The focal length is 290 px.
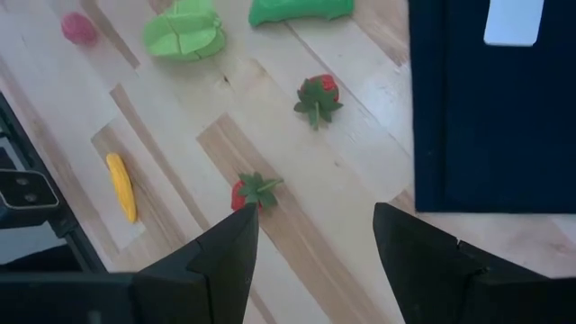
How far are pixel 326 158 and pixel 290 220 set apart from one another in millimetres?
61

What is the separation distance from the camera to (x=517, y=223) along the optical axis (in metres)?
0.220

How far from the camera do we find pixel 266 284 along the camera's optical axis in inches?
9.67

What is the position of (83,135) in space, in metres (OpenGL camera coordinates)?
(-0.208, 0.029, -0.293)

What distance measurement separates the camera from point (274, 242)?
24.9cm

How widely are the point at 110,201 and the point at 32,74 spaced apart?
17.2 centimetres

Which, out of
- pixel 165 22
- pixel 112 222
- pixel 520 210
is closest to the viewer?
pixel 520 210

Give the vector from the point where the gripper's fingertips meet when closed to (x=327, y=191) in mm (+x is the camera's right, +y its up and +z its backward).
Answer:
(21, -4, -138)

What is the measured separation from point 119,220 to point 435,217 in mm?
279

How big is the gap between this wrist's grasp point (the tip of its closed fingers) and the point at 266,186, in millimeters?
128

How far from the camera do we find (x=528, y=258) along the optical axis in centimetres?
21.7

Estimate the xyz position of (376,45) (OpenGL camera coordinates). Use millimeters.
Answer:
(76, 103, -255)

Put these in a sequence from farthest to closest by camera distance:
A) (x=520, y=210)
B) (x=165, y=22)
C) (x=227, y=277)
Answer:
(x=165, y=22) → (x=520, y=210) → (x=227, y=277)

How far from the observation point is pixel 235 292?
0.077 metres

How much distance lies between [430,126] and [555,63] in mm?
100

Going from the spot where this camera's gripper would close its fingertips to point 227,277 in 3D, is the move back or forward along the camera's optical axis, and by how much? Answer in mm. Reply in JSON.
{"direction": "back", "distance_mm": 39}

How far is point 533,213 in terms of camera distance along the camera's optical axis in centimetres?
21.8

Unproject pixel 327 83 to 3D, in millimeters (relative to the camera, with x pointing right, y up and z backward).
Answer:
(29, 62, -227)

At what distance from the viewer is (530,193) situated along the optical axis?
0.211 meters

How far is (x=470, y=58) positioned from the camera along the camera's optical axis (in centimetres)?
23.2

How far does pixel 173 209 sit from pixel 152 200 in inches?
0.90

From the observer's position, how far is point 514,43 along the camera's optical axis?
22.7 cm

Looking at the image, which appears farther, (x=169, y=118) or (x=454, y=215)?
(x=169, y=118)

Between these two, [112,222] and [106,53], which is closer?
[112,222]

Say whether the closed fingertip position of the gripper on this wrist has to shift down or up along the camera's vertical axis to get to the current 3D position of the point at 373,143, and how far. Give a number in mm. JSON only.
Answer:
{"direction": "up", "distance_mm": 35}

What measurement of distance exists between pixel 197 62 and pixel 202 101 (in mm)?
40
